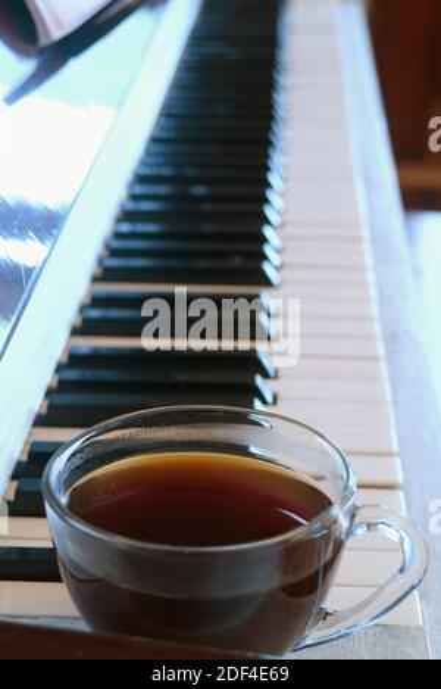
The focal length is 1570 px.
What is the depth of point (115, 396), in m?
0.672
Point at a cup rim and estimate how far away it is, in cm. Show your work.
Position in the image: (197, 549)
Endpoints: (41, 485), (356, 488)
Apparent size = √((356 - 41)² + (488 - 485)²) = 315 px
True size ≈ 9.5 cm
Depth = focal length × true size / apparent size = 1570 × 9.5 / 315 = 47.3 cm
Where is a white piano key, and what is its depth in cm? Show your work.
Position in the image: (334, 411)
Endpoints: (277, 404), (388, 418)
Apparent size = √((388 - 277)² + (418 - 404)²) = 112 px
True size ≈ 4.9 cm
Depth = focal length × true size / apparent size = 1570 × 4.9 / 112 = 68.7 cm
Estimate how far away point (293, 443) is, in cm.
54.3
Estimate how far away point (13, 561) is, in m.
0.550
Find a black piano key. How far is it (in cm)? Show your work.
Position in the image: (124, 405)
Endpoints: (38, 417), (253, 396)
Apparent size = √((253 - 38)² + (417 - 396)²) = 216 px
True size ≈ 9.0 cm
Depth = focal length × true size / apparent size = 1570 × 9.0 / 216 = 65.4 cm
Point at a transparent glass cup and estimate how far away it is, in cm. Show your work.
Position in the image: (225, 574)
Endpoints: (49, 516), (425, 571)
Apparent size = √((425 - 49)² + (571 - 516)²) = 380 px
True size ≈ 11.6 cm
Depth = focal length × true size / apparent size = 1570 × 11.6 / 380 = 47.9 cm
